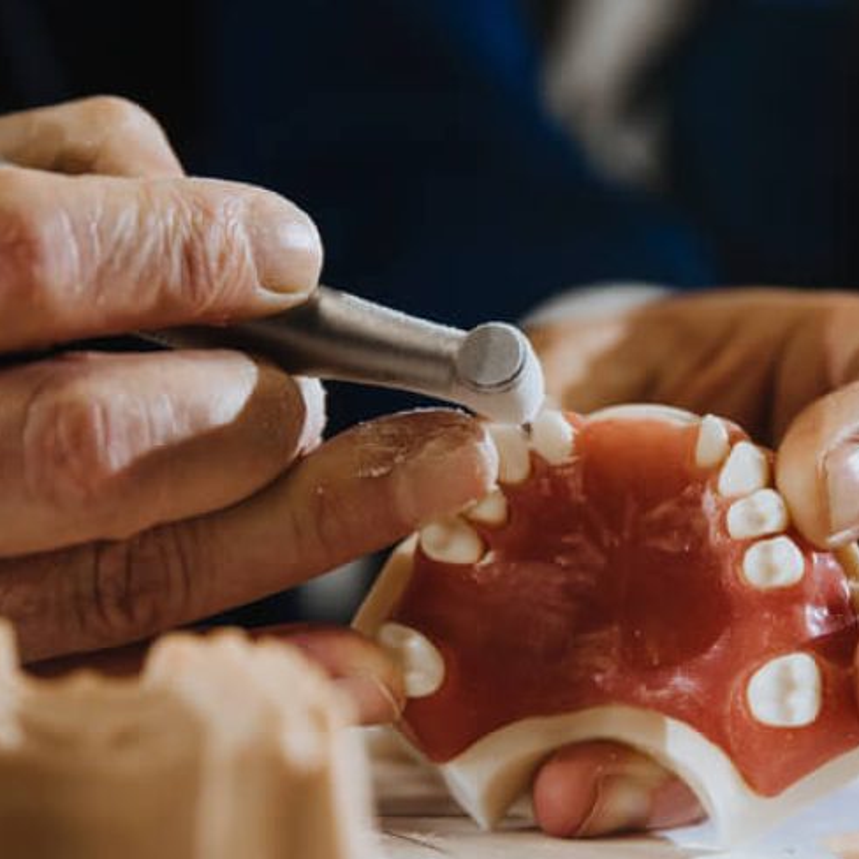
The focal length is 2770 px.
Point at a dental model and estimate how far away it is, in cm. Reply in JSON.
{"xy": [629, 622], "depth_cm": 35.6}
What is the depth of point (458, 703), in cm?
35.3
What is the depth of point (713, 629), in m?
0.352
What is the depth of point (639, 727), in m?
0.351
